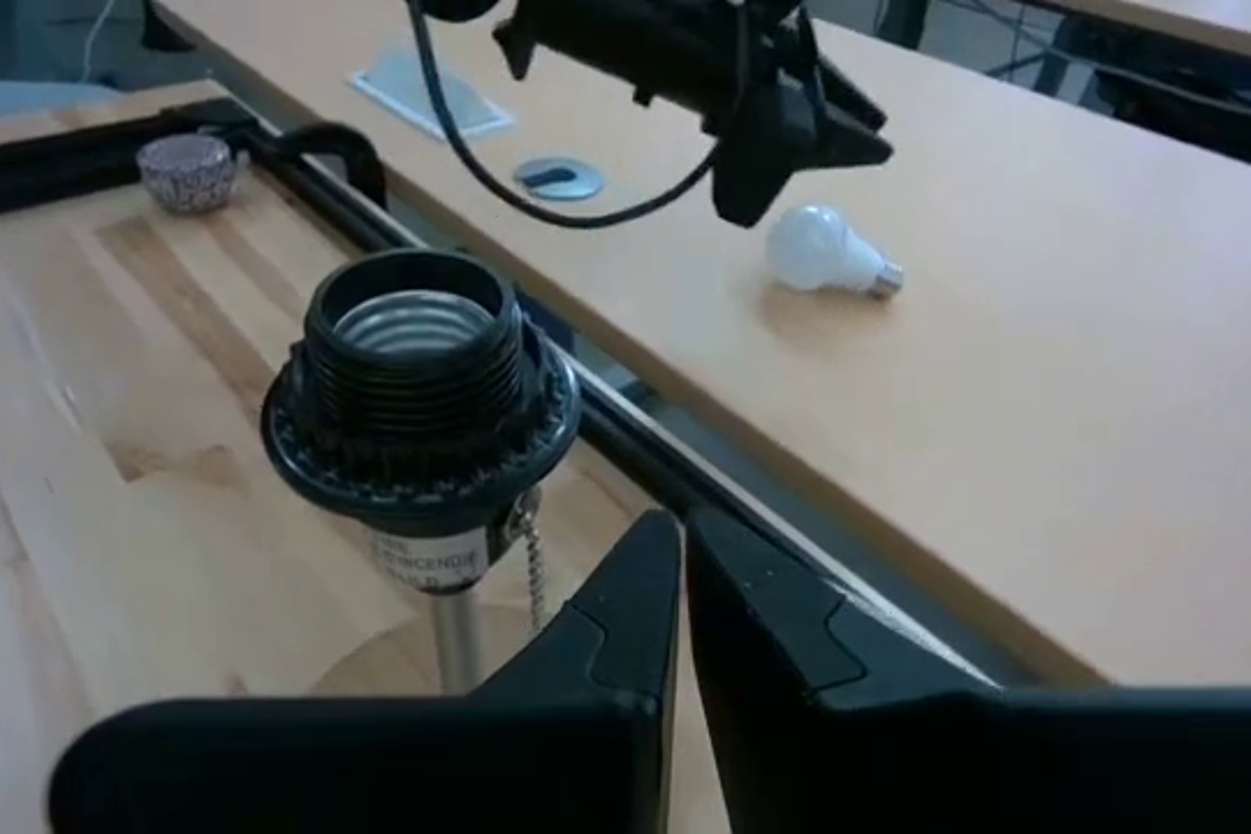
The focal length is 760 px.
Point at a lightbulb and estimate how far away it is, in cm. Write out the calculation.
Location: (821, 255)
Edges: (767, 243), (880, 252)
Size in the image = sqrt((880 - 767)^2 + (252 - 243)^2) = 113 px
True size: about 7.8 cm
Depth = focal length * true size / size in the image = 760 * 7.8 / 113 = 52.5 cm
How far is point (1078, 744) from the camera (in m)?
0.036
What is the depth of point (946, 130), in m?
0.774
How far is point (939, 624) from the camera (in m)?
0.369
